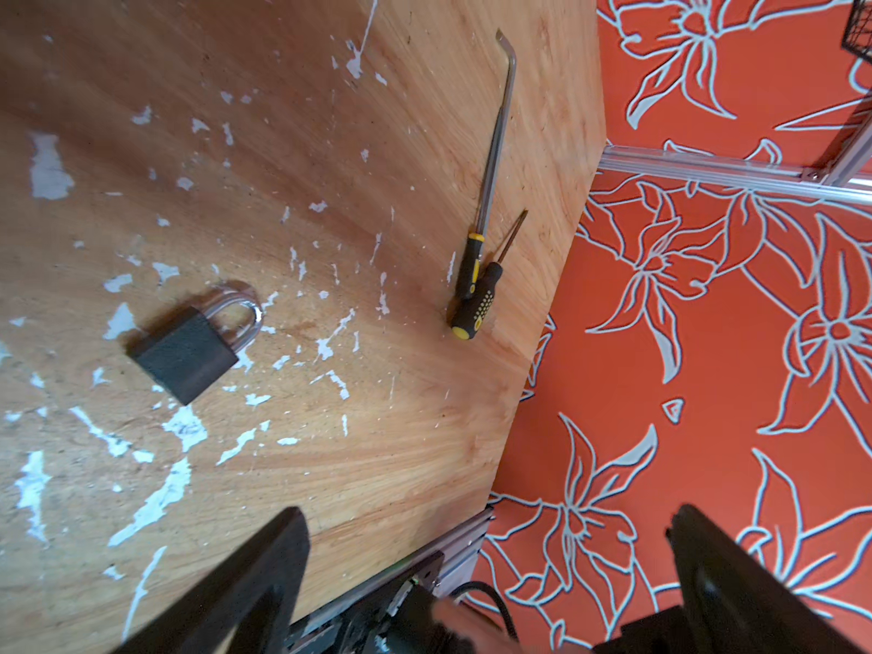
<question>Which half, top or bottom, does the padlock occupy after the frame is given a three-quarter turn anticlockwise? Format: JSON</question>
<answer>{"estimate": "top"}</answer>
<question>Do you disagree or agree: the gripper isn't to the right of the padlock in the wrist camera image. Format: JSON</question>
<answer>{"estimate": "disagree"}</answer>
